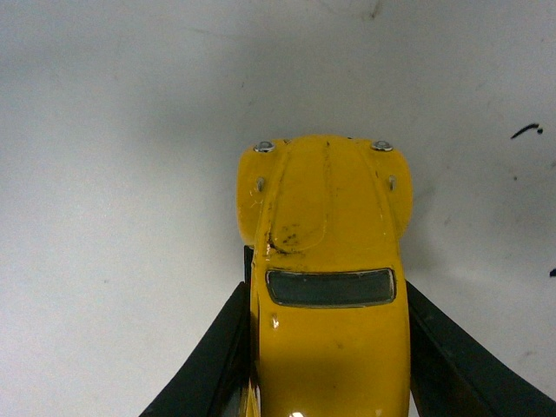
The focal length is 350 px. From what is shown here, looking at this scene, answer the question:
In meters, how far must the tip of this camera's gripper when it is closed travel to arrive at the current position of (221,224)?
0.03

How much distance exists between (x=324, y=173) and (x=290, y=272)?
0.083ft

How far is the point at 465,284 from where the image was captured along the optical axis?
11.1cm

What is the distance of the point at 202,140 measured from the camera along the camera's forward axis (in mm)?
109

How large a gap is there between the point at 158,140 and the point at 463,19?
0.10 meters

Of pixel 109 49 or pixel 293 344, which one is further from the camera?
pixel 109 49

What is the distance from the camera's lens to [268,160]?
0.288 ft

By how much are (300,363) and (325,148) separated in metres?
0.05

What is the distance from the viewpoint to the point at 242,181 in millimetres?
87

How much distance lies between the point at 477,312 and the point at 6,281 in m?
0.16

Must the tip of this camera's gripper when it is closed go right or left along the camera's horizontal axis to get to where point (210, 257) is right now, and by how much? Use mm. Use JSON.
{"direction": "left", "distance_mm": 30}

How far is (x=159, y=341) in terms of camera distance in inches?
4.53

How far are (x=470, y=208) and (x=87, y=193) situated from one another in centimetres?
12.3

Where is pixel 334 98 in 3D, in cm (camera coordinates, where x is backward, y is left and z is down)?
(-10.7, -1.8, -3.5)

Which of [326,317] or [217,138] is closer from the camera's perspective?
[326,317]

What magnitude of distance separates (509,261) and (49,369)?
0.519 ft

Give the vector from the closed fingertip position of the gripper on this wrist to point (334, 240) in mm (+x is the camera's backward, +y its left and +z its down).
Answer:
(21, -5, -16)

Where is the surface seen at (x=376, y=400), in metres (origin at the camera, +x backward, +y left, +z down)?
(-0.072, -0.021, 0.040)

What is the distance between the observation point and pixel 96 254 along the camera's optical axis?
0.374 ft

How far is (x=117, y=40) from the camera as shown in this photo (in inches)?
4.27

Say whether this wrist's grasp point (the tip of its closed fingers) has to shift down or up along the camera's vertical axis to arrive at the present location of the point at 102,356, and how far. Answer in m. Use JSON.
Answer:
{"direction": "down", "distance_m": 0.027}

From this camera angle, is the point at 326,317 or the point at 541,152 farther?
the point at 541,152

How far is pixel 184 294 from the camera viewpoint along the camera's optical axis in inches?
4.44

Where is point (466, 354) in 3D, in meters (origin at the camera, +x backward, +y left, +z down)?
(-0.067, -0.037, 0.028)

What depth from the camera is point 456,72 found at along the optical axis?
0.348 ft
